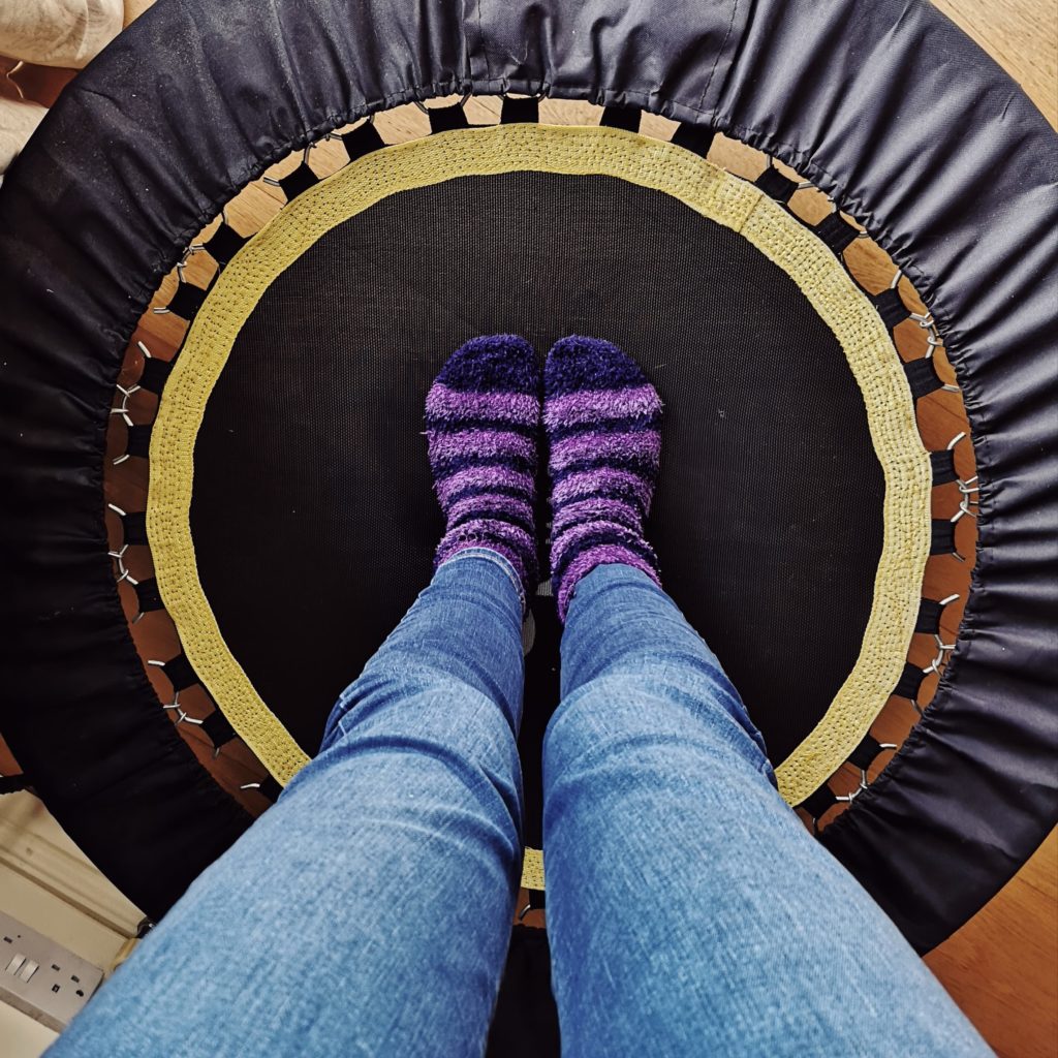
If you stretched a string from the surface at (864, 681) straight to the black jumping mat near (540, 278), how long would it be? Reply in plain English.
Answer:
About 45.5 cm, straight-line.
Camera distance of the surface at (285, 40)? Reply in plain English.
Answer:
The camera is 94.5 cm from the surface at (285, 40).
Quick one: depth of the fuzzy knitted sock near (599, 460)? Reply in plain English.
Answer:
Around 107.4 cm.
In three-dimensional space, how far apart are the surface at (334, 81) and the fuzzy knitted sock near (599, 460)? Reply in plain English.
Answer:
It's about 38.2 cm.
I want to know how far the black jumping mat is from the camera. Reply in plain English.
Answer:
Around 106.5 cm.
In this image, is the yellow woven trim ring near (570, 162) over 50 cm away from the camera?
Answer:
yes
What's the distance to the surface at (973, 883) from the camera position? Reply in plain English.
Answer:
99.0 cm or so.
